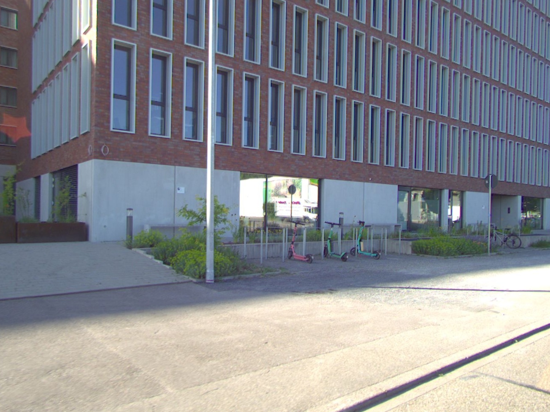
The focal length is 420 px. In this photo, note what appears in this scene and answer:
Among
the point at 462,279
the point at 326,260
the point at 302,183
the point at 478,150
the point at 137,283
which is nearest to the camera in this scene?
the point at 137,283

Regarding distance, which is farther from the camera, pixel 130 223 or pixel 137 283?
pixel 130 223

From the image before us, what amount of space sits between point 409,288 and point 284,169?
1018 centimetres

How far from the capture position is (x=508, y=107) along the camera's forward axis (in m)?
32.5

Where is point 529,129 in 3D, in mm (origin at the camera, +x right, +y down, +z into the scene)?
(19537, -5704, 35204)

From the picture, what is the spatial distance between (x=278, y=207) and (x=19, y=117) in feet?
56.1

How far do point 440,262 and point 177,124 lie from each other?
9820mm

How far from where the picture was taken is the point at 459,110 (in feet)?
92.1

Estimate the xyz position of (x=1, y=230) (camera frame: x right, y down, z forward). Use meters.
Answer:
(-8.13, 0.70, 11.69)

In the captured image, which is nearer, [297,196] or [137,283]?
[137,283]

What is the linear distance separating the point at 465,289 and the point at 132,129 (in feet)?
35.7

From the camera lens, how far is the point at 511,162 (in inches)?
1292

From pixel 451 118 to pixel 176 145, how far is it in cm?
1914

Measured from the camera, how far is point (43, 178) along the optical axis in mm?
18910

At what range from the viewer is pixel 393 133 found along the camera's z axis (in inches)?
933

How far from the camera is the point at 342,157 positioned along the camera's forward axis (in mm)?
20774

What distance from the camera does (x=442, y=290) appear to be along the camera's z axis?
9036mm

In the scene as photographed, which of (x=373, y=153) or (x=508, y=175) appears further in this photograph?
(x=508, y=175)

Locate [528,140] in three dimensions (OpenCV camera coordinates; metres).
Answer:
(19.32, -4.81, 34.81)

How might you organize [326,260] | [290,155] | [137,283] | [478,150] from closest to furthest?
[137,283] < [326,260] < [290,155] < [478,150]

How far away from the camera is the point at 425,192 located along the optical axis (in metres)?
28.5

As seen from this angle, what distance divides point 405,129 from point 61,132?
18.0 meters

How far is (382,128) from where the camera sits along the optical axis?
2290cm
